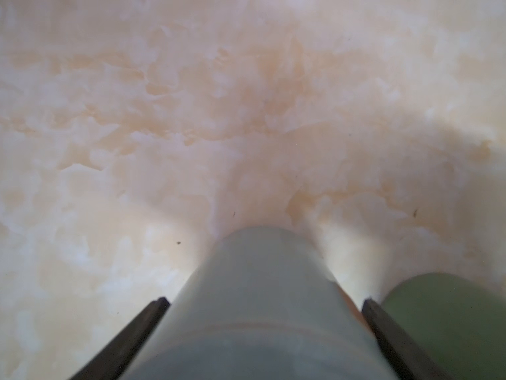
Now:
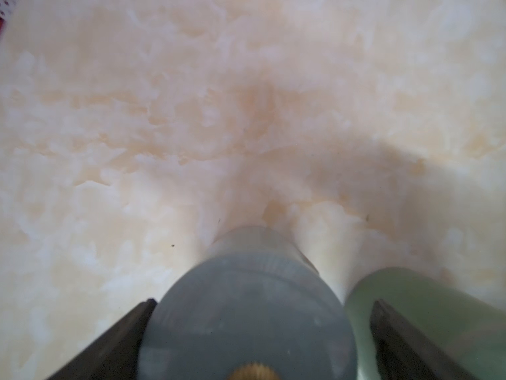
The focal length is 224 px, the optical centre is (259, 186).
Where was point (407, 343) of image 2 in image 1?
on the gripper
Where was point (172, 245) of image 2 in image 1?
[178, 243]
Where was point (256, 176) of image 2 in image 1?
[279, 160]
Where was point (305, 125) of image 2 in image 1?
[341, 97]
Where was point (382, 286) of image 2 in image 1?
[435, 298]
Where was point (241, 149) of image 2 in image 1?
[261, 126]
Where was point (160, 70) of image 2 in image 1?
[159, 24]
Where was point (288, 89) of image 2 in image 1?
[321, 49]
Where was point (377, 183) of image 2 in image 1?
[428, 171]
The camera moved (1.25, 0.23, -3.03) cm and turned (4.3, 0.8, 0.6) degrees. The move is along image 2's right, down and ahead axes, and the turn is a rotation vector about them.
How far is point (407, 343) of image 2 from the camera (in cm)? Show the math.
Same point in image 1: it moves with the camera, so can't triangulate
Estimated depth ≈ 7.0 cm
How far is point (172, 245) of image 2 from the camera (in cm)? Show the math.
Same point in image 1: (178, 243)
Lens distortion: small
With the camera's turn undone = (178, 243) rotated by (-4.3, -0.8, -0.6) degrees = (173, 263)
Shift in y = 263 − 245 = 18 px
Pixels from centre = 263 − 186 = 77 px
Depth = (focal length × move down − pixels from centre × move ahead) / shift = (224 × 0.23 − 77 × (-3.03)) / 18 = (51.52 − (-233.31)) / 18 = 284.83 / 18 = 15.8 cm
